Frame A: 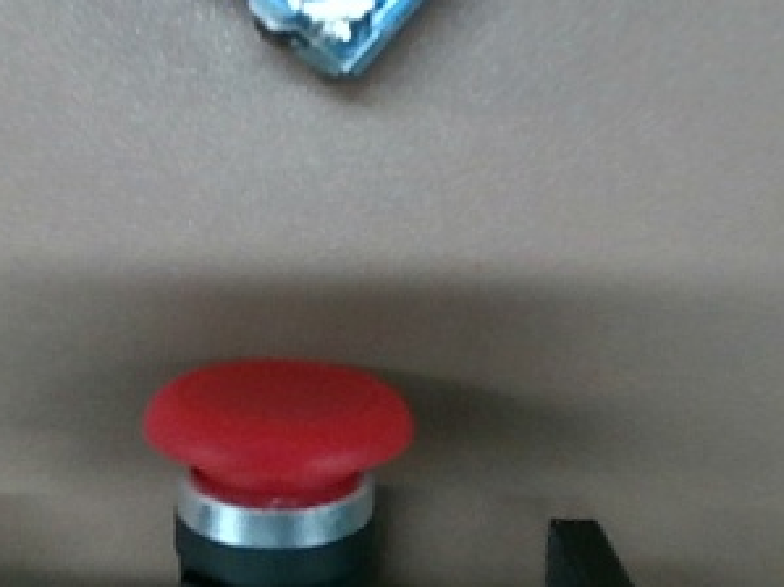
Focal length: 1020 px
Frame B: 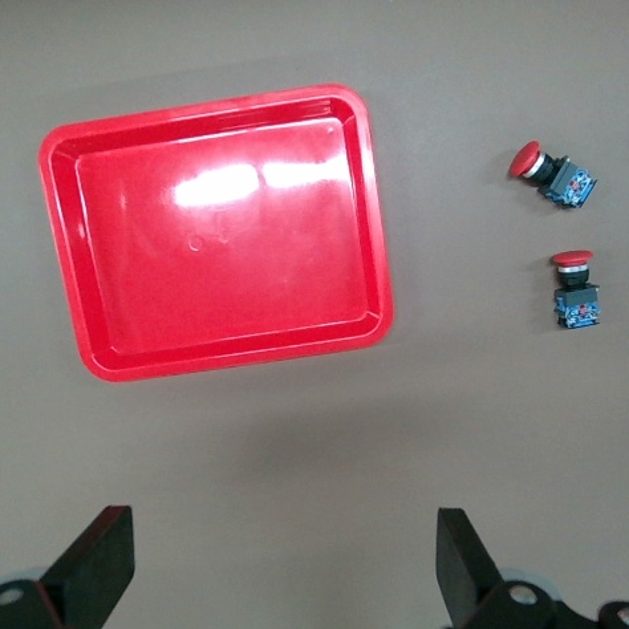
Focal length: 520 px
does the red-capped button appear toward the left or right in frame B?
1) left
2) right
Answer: 2
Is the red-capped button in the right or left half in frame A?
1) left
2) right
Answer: 1
